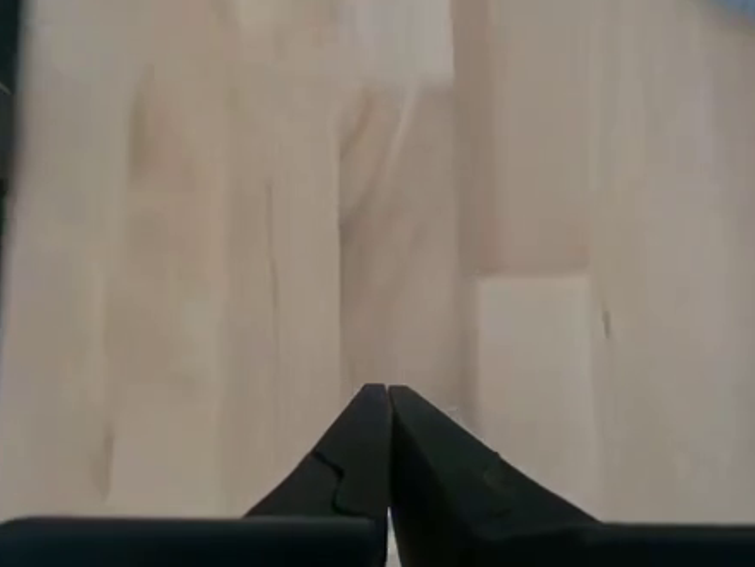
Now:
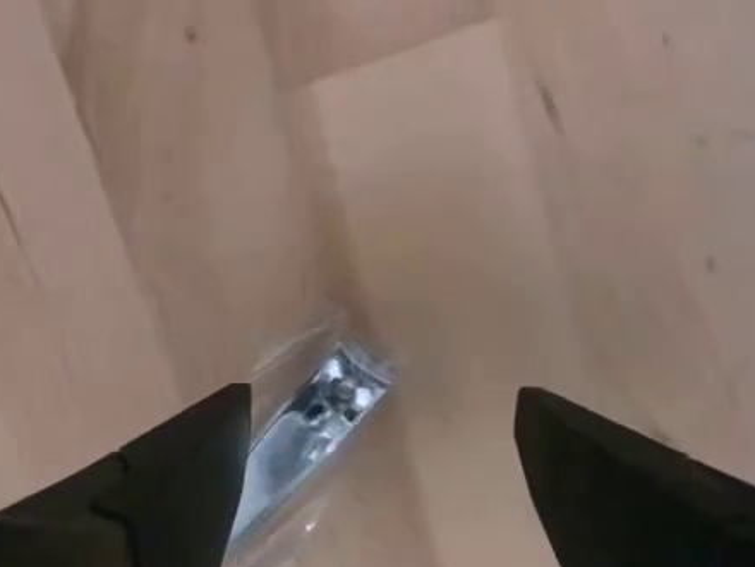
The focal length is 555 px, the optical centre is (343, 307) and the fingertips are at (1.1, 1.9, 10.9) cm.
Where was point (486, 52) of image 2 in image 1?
[579, 291]
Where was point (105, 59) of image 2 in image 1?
[365, 234]
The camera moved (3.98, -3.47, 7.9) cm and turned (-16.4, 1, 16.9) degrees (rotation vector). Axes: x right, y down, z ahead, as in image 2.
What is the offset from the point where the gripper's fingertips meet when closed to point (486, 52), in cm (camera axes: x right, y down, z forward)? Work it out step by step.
In image 1: (579, 291)
Lens distortion: small
Without the rotation = (579, 291) rotated by (16.4, -1, -16.9) degrees = (544, 56)
Parallax in x = 544 − 486 = 58 px
Pixels from centre = 544 − 343 = 201 px
Depth = (focal length × move right − pixels from centre × move ahead) ÷ parallax = (555 × 3.98 − 201 × 7.9) ÷ 58 = (2208.9 − 1587.9) ÷ 58 = 621 ÷ 58 = 10.7 cm
Right of the camera = (x − centre x) × depth ÷ focal length = (486 − 343) × 10.7 ÷ 555 = 2.8 cm
Down from the camera = (y − centre y) × depth ÷ focal length = (52 − 307) × 10.7 ÷ 555 = -4.9 cm
Offset = (right, down, depth) − fingertips = (2.8, -4.9, 10.7) − (1.1, 1.9, 10.9) = (1.7, -6.8, -0.2) cm
Between the fingers? no
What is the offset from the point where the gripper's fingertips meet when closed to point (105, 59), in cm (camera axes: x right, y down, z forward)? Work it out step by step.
In image 1: (365, 234)
Lens distortion: small
Without the rotation = (365, 234) rotated by (16.4, -1, -16.9) degrees = (308, 61)
Parallax in x = 308 − 105 = 203 px
Pixels from centre = 308 − 343 = -35 px
Depth = (focal length × move right − pixels from centre × move ahead) ÷ parallax = (555 × 3.98 − (-35) × 7.9) ÷ 203 = (2208.9 − (-276.5)) ÷ 203 = 2485.4 ÷ 203 = 12.2 cm
Right of the camera = (x − centre x) × depth ÷ focal length = (105 − 343) × 12.2 ÷ 555 = -5.2 cm
Down from the camera = (y − centre y) × depth ÷ focal length = (59 − 307) × 12.2 ÷ 555 = -5.5 cm
Offset = (right, down, depth) − fingertips = (-5.2, -5.5, 12.2) − (1.1, 1.9, 10.9) = (-6.3, -7.4, 1.3) cm
Between the fingers? no
